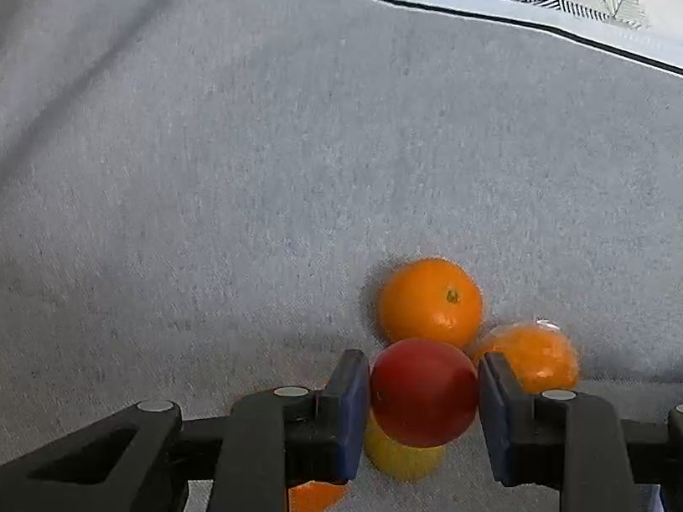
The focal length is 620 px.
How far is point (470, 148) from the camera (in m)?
0.30
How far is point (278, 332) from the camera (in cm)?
23.3
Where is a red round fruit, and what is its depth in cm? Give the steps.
Position in the image: (423, 382)
Edge pixels: (424, 339), (424, 447)
Span in the image = 447 - 339 = 108 px
Actual span ≈ 2.7 cm
Distance from the camera = focal length · actual span / span in the image = 620 · 2.7 / 108 = 15.5 cm
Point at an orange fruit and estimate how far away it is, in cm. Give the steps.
Position in the image: (427, 299)
Edge pixels: (378, 297), (482, 305)
Span in the image = √((482 - 378)² + (305 - 297)²) = 104 px
Actual span ≈ 4.0 cm
Distance from the camera = focal length · actual span / span in the image = 620 · 4.0 / 104 = 23.8 cm
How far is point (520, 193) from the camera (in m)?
0.30
